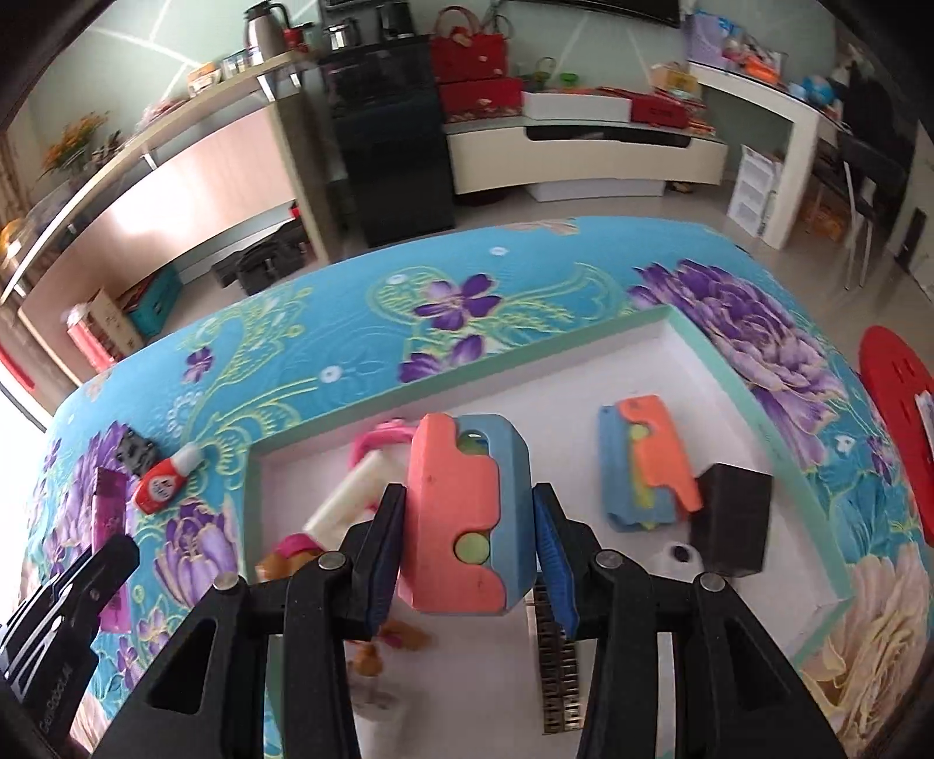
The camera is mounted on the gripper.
the blocky coral-and-blue plastic toy, width
[centimetres] No need to be exact. -> 4cm.
Of the two, the white-floored tray and the blocky coral-and-blue plastic toy, which one is farther back? -> The white-floored tray.
